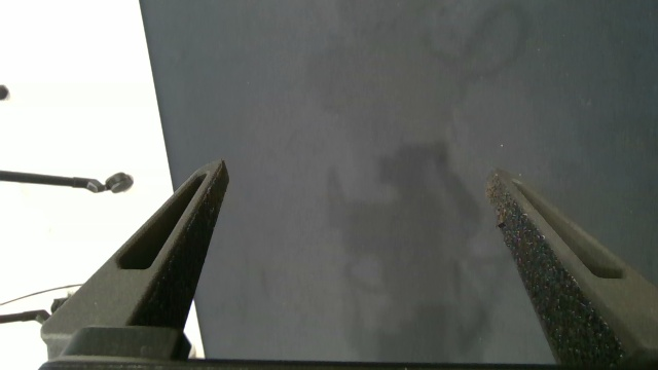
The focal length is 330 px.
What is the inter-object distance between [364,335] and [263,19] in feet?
1.04

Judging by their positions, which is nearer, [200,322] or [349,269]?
[349,269]

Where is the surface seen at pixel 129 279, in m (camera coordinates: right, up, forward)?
(-0.045, -0.021, 0.074)

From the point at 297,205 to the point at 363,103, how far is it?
0.11 meters

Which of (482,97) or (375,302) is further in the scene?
(375,302)

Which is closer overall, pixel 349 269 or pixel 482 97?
pixel 482 97

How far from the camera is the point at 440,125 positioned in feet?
0.94

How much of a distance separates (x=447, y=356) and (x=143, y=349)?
1.025 ft

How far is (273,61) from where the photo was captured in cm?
31.3

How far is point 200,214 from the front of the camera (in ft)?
0.33

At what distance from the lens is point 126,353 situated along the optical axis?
0.06 meters

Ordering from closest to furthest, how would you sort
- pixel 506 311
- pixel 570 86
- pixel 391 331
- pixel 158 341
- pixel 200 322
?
pixel 158 341 < pixel 570 86 < pixel 506 311 < pixel 391 331 < pixel 200 322

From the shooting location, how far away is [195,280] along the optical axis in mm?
95

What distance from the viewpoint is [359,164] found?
30.7cm

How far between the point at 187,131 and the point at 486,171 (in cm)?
29.0

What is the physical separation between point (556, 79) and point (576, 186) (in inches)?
3.43

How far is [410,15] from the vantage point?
11.07 inches

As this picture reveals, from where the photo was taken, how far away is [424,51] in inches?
11.10

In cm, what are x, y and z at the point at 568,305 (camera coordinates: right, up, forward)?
(5.8, -2.9, 8.0)

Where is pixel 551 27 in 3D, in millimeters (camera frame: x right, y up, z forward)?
(174, 123, 258)

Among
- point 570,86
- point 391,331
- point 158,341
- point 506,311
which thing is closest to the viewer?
point 158,341

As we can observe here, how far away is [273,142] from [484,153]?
19.0 centimetres

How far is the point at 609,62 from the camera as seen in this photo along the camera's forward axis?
252 mm
